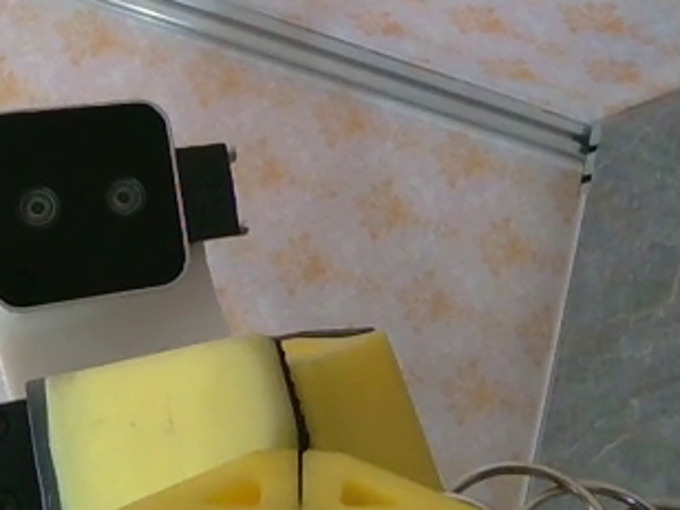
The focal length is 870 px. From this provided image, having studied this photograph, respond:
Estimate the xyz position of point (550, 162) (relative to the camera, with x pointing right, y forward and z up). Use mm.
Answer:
(207, 853, 92)

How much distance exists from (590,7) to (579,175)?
11.08 inches

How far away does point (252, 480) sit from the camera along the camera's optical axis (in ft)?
0.277

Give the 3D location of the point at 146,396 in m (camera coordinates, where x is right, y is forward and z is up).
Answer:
(-0.024, 0.107, -0.017)

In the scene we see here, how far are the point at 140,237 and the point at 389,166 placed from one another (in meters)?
0.644

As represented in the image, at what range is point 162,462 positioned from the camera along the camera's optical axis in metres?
0.104

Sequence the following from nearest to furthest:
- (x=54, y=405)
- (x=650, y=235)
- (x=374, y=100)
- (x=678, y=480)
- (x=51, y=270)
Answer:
(x=54, y=405) < (x=51, y=270) < (x=678, y=480) < (x=650, y=235) < (x=374, y=100)

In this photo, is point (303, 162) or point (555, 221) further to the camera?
point (555, 221)

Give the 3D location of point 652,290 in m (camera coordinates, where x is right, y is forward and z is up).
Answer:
(0.225, 0.636, -0.024)

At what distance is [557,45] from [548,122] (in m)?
0.159

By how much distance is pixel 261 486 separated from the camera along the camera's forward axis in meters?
0.083

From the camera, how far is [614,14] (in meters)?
0.600

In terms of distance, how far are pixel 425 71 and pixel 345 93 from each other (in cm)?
7.7

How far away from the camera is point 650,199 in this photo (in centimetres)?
66.9

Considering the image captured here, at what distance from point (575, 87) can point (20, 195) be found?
2.128 ft

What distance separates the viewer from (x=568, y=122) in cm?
82.9

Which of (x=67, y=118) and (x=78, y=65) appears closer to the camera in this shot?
(x=67, y=118)

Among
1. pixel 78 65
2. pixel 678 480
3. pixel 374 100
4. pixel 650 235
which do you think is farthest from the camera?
pixel 374 100

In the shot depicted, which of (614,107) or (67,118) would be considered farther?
(614,107)

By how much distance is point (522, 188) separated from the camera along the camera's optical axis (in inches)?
33.29

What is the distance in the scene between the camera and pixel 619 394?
0.644 metres

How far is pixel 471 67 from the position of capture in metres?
0.770

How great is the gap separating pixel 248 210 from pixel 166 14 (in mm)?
191
